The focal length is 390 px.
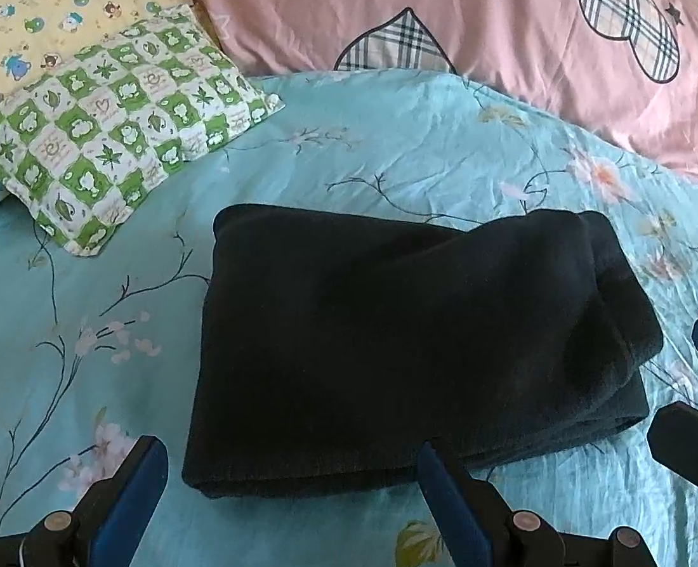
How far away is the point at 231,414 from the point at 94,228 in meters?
0.279

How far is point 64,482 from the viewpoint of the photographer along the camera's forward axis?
15.0 centimetres

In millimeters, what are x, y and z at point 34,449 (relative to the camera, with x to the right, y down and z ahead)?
(-185, 94, 160)

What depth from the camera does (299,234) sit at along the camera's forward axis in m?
0.200

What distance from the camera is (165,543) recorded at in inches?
5.36

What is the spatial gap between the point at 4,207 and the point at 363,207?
42.5 centimetres

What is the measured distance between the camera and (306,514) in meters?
0.156

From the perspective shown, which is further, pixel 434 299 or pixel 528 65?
pixel 528 65

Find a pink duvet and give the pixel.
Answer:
(490,18)

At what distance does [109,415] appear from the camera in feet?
0.605

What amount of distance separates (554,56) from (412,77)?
213mm

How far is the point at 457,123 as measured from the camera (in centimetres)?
45.7

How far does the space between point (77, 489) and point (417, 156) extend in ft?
1.367

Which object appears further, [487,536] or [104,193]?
[104,193]

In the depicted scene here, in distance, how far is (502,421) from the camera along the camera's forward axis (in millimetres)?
150

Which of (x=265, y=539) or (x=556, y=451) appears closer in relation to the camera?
(x=265, y=539)

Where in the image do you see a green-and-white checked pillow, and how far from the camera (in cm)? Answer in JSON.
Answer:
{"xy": [123, 120], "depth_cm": 33.9}

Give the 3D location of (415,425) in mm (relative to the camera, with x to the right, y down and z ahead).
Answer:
(27, 55, 145)

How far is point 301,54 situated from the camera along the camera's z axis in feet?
1.666
